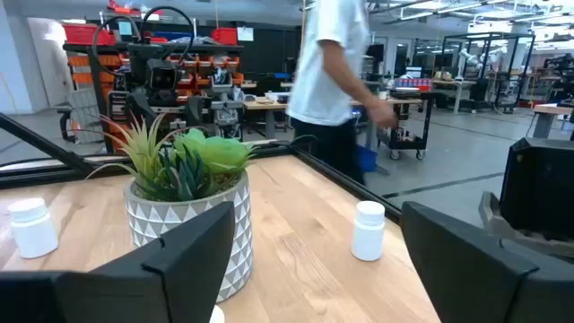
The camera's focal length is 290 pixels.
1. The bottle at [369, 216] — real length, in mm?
77
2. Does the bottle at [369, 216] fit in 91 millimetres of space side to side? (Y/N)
Y
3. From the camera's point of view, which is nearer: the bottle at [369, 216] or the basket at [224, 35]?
bottle
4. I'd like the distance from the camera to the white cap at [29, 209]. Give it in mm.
364
